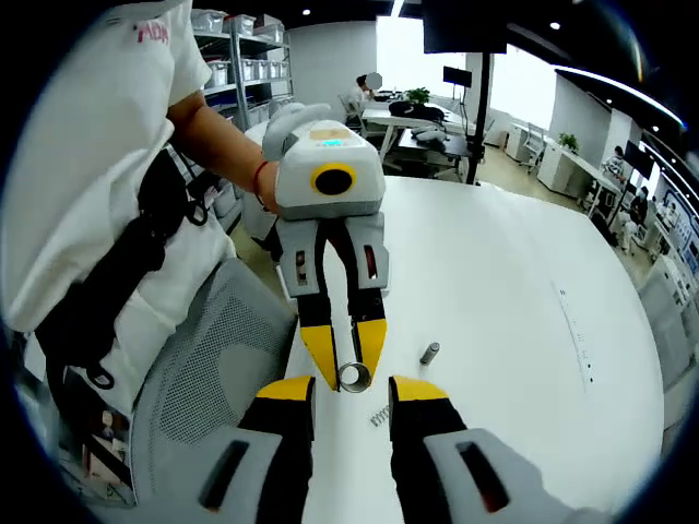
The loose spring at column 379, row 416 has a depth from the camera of 26.8cm.
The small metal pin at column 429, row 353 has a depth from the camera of 28.8cm.
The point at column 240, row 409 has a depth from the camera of 26.7cm.
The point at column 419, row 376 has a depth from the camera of 30.6cm.
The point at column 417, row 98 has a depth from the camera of 218.5cm.
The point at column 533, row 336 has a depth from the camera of 32.4cm.
